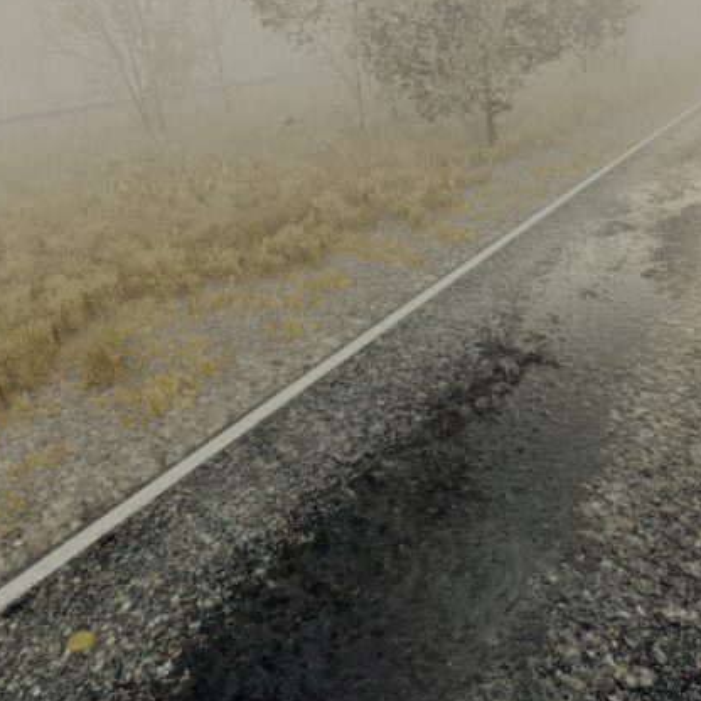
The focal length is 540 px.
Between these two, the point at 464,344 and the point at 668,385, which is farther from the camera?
the point at 464,344

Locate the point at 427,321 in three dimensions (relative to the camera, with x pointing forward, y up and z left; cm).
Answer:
(587, 34, -82)

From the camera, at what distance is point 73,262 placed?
26.8 ft

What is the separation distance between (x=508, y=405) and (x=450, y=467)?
88 cm

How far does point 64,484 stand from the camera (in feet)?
14.2

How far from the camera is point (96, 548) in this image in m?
3.56

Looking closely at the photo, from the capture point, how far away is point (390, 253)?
7.86m

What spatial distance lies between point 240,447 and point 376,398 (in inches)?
47.7

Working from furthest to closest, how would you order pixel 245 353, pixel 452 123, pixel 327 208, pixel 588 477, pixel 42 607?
pixel 452 123
pixel 327 208
pixel 245 353
pixel 588 477
pixel 42 607

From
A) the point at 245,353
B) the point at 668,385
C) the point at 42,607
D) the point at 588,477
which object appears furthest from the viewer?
the point at 245,353

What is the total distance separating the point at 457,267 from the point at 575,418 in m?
3.44

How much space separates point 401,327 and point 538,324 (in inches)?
54.2

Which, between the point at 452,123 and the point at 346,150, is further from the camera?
the point at 452,123

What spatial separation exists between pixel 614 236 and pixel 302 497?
6020 mm

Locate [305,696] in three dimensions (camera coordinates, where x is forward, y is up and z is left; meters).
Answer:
(2.67, -1.60, 0.22)

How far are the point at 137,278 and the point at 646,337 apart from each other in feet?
21.0

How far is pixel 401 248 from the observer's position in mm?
8205

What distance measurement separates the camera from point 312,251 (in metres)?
7.75

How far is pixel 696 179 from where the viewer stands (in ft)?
31.3

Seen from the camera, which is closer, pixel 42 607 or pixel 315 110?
pixel 42 607

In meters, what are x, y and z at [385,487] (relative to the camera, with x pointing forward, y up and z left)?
(3.78, -0.91, -0.23)

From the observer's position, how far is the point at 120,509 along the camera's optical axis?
3849 mm
